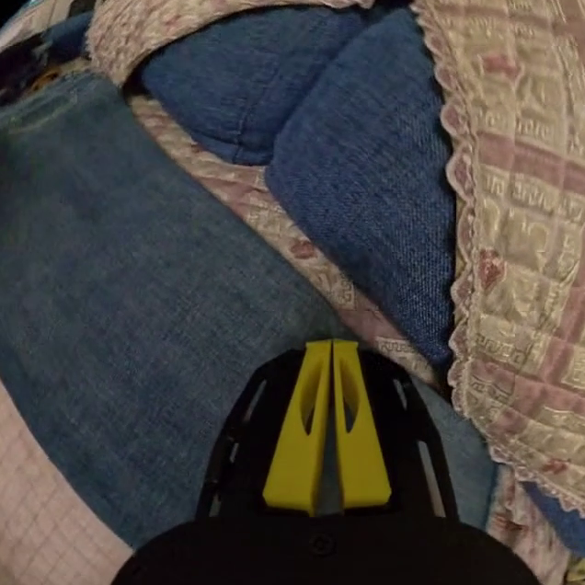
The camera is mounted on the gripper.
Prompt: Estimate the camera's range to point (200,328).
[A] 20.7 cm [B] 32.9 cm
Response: [A]

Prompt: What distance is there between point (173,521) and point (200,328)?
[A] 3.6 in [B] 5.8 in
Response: [B]

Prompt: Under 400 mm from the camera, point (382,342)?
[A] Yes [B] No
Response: [A]

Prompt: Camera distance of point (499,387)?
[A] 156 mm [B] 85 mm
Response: [A]

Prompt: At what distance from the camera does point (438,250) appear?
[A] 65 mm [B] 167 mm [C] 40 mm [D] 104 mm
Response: [B]

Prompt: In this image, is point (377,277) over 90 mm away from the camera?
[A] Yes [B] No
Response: [A]

